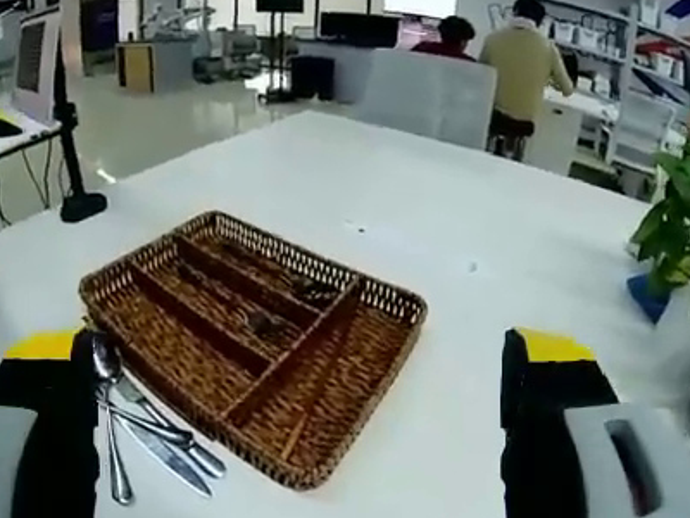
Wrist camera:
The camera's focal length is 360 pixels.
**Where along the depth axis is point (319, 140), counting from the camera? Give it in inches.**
The camera is 38.3 in from point (319, 140).

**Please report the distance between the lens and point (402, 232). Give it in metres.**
I'd say 0.648 m.

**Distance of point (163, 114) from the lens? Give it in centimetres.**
Point (163, 114) sits about 360.7 cm away.

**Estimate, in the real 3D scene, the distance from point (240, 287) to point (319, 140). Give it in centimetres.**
I'd say 63.5 cm.

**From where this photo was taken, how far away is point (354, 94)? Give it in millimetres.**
The camera is 4166 mm from point (354, 94).

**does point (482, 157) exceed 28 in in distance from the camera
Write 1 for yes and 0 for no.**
1

